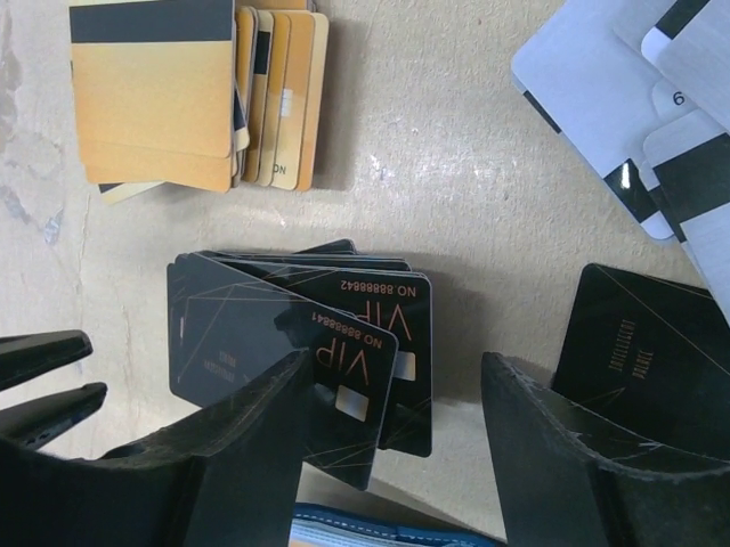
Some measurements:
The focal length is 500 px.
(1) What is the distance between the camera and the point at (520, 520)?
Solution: about 93 mm
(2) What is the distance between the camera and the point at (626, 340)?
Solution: about 129 mm
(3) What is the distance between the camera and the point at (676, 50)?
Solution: about 88 mm
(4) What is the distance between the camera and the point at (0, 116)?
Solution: about 287 mm
